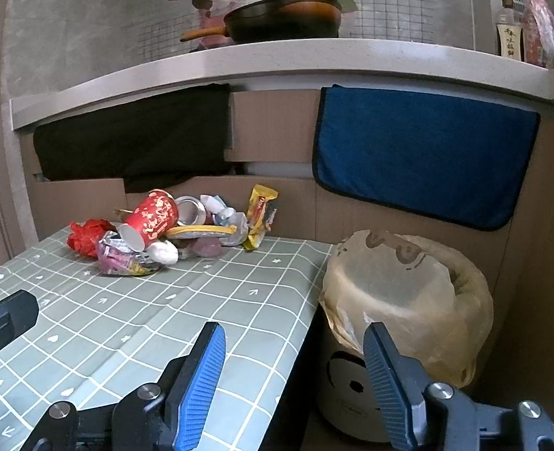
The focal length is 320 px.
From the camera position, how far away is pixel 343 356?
389 millimetres

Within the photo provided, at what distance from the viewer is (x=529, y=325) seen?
0.41 m

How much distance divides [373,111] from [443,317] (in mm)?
328

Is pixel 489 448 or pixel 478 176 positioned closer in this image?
pixel 489 448

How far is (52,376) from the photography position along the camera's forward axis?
24.2cm

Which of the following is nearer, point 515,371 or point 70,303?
point 70,303

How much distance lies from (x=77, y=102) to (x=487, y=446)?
0.85m

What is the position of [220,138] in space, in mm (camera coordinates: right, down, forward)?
(-102, -156, 554)

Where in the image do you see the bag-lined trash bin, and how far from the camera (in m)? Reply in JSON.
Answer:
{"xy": [404, 304], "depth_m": 0.328}

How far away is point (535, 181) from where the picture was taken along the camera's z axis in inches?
16.01

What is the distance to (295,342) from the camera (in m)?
0.34

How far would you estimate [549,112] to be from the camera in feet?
1.19

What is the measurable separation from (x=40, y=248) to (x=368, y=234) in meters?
0.65

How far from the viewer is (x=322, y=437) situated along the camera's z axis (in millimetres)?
440

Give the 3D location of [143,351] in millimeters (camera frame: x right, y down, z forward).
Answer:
(-142, 130, 297)

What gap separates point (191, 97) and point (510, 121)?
55.8cm

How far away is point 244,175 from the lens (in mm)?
584

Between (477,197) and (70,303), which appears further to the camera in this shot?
(477,197)
